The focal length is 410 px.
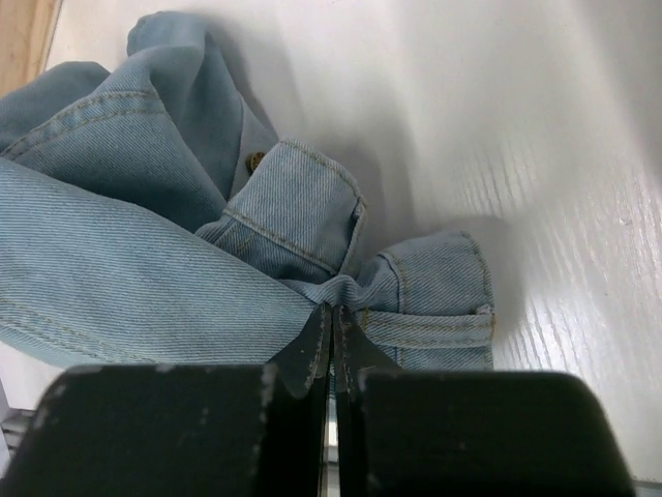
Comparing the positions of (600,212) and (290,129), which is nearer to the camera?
(600,212)

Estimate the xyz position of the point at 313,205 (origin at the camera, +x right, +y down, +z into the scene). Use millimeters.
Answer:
(-10, -22, 173)

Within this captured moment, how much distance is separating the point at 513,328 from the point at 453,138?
0.348 feet

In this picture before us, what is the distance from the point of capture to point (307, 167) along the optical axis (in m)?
0.17

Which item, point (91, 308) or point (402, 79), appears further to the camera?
point (402, 79)

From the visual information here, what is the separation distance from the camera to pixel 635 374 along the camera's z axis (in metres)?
0.19

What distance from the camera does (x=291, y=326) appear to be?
0.532 feet

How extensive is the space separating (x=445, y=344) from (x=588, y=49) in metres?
0.14

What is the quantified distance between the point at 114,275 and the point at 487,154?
0.596 ft

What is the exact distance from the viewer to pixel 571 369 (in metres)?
0.20

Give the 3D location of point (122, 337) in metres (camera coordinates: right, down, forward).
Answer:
(-0.087, 0.033, 0.161)

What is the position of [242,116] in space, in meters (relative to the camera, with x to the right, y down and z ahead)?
(-0.061, -0.089, 0.256)

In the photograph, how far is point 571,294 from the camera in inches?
7.73

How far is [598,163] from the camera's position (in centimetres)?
18.0

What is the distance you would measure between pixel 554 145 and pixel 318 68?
14.4 centimetres

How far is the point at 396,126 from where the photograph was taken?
227mm

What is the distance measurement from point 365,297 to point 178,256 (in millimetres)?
76

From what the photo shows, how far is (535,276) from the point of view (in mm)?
204

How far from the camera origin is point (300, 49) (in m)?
0.25

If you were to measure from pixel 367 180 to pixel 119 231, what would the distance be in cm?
14.0
